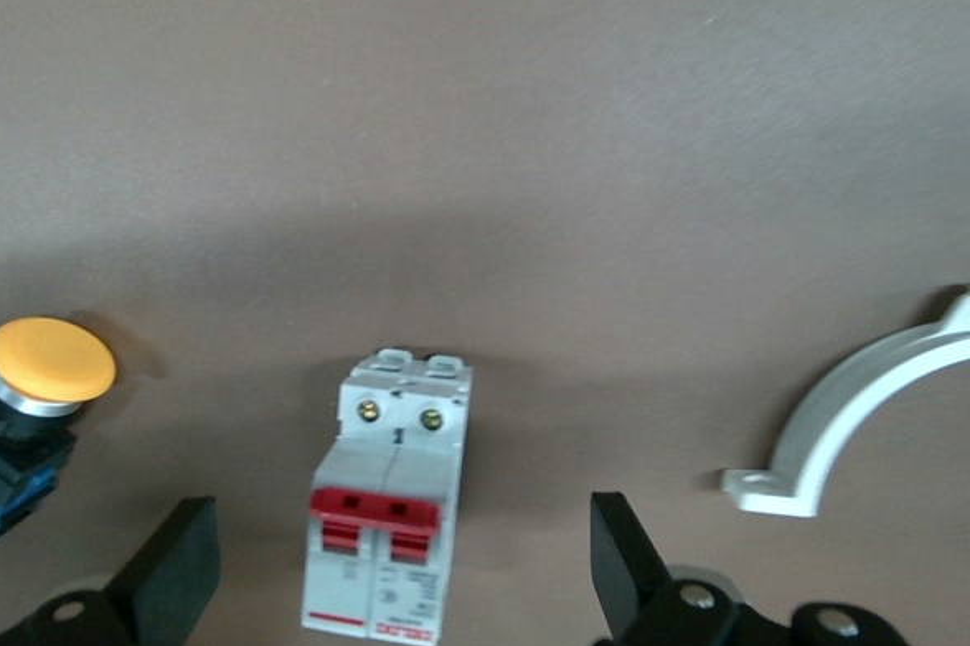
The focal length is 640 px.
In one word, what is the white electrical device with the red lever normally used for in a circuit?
Protection
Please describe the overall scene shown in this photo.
Three objects lie on a plain greyish-brown surface: a yellow-topped push button at the left edge, a white circuit breaker with a red lever near the centre, and a curved white part at the right edge. Two black gripper fingers are visible along the bottom of the view.
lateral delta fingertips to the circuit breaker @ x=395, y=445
left: 0.3 cm
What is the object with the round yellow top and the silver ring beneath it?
A push button
